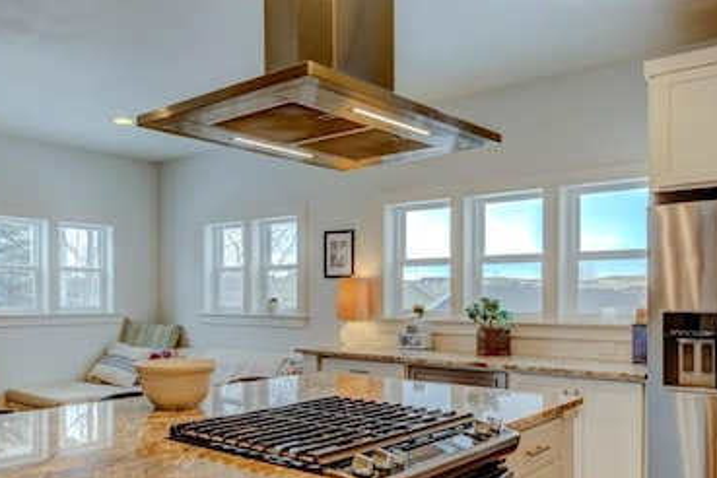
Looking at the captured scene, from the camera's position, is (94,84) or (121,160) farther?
(121,160)

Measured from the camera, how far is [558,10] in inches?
137

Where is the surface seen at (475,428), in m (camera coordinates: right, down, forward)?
(0.32, 0.52, 1.86)

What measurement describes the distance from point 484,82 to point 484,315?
1501mm

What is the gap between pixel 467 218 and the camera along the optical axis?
4795 mm

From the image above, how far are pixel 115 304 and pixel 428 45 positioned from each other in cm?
417

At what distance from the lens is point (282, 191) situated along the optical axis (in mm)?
5881

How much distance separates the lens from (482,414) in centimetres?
213

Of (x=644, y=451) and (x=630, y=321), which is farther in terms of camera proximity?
(x=630, y=321)

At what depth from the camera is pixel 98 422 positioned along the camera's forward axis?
197cm

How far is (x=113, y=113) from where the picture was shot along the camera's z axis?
5131 millimetres

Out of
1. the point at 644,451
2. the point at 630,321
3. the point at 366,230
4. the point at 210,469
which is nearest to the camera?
the point at 210,469

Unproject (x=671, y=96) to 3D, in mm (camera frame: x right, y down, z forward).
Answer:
(1504, -677, 3465)

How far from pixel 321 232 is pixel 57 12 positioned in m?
2.70

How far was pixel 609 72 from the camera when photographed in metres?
4.22

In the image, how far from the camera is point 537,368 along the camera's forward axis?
369cm

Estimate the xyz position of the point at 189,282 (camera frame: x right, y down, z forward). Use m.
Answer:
(-1.67, 0.44, 6.61)

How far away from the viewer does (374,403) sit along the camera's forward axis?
2265 millimetres

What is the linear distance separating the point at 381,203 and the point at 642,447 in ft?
8.31

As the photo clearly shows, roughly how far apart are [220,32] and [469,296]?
7.78 ft

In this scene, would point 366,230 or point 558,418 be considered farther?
point 366,230

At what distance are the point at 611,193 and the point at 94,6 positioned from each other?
3077 mm

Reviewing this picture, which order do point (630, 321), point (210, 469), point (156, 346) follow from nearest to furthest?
point (210, 469) → point (630, 321) → point (156, 346)
